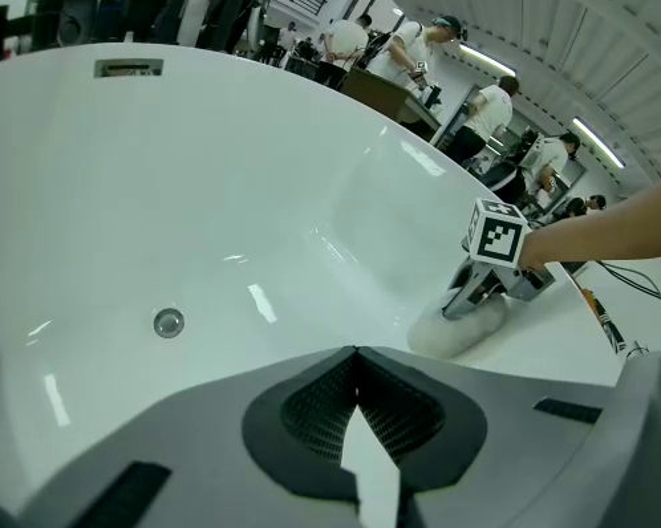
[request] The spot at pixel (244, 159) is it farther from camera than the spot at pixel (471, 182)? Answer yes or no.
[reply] No
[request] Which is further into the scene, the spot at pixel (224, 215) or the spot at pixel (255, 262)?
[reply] The spot at pixel (255, 262)
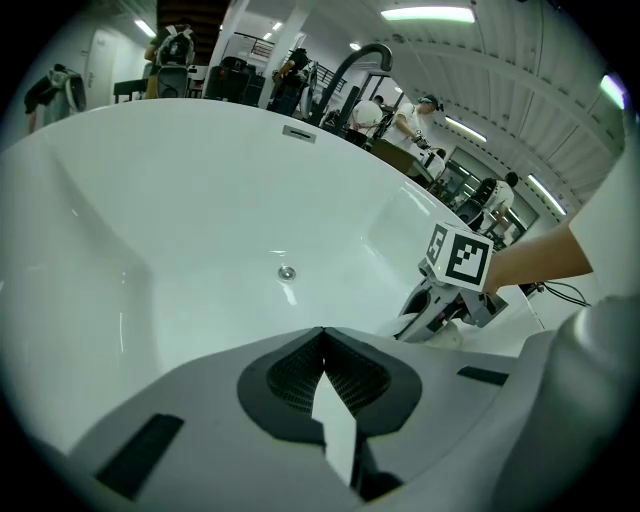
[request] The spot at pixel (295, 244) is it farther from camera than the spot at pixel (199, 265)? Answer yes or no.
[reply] Yes
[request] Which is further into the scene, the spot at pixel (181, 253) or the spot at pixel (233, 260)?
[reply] The spot at pixel (233, 260)
